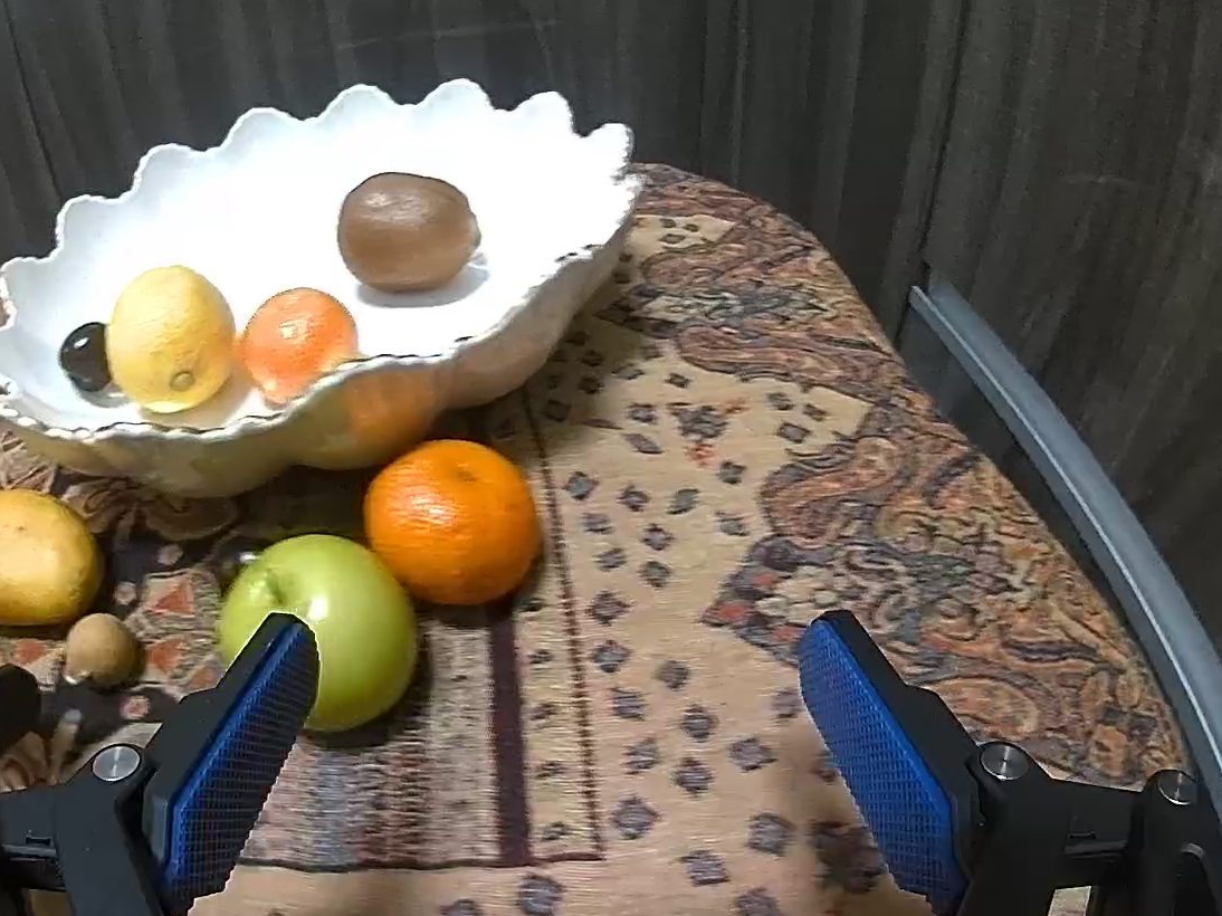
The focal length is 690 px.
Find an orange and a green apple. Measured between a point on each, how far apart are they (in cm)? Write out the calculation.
Orange: at (450, 514), depth: about 16.8 cm
Green apple: at (333, 584), depth: about 14.6 cm
Offset across the image: about 2.8 cm
Depth offset = 16.8 - 14.6 = 2.2 cm
Distance = sqrt(offset across the image^2 + depth offset^2) = sqrt(2.8^2 + 2.2^2) = 3.6 cm
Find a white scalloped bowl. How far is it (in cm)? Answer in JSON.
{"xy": [246, 211], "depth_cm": 34.6}
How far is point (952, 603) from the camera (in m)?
0.173
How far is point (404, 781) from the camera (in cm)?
15.0
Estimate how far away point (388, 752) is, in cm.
15.6
